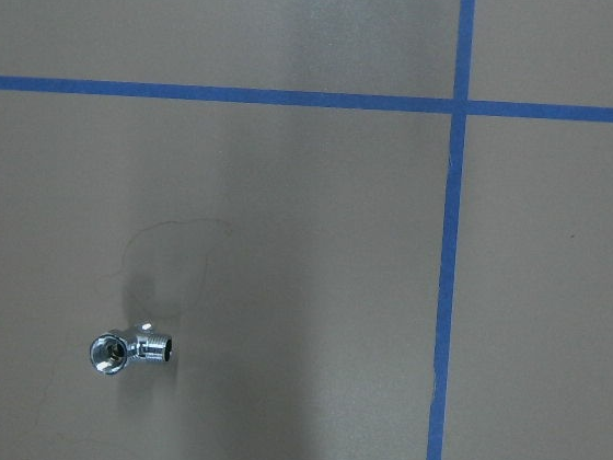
Estimate the true distance between the spot at pixel (292, 204) and the spot at pixel (297, 117).
It's about 6.2 centimetres.
what is distance of the spot at pixel (527, 161) to the camera
The spot at pixel (527, 161) sits about 35.2 centimetres away.
Tell me the distance from the camera to the spot at pixel (31, 206).
36.8 centimetres.
What is the depth value of the spot at pixel (211, 239)?
Maybe 36.2 centimetres.
distance from camera to the spot at pixel (443, 352)?
The camera is 35.2 centimetres from the spot at pixel (443, 352).
